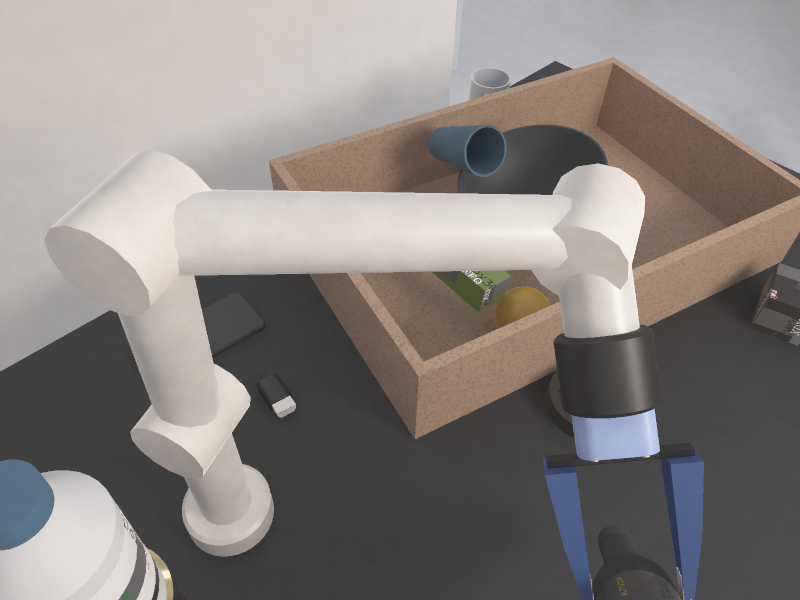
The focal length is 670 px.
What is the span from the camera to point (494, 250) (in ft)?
1.39

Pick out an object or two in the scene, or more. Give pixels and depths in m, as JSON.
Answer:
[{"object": "cup", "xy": [478, 151], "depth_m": 0.919}]

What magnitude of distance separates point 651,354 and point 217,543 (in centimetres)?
43.4

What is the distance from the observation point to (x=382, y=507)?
27.28 inches

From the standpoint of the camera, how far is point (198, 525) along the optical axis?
641 millimetres

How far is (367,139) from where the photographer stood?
932 millimetres

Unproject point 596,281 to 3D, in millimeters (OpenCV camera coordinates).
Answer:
(130, -12, 442)

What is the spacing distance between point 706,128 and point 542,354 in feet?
1.52

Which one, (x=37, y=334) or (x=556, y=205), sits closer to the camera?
(x=556, y=205)

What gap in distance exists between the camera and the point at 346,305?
802mm

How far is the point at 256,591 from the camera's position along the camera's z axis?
635 millimetres

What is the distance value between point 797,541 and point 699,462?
336 millimetres

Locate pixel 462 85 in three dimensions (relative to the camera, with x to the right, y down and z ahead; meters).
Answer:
(0.224, -0.769, 2.393)

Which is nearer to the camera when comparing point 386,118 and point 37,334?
point 37,334

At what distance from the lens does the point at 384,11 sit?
1305 millimetres

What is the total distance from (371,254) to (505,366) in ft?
1.23

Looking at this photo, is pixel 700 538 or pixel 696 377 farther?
pixel 696 377

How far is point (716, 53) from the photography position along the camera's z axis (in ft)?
8.46
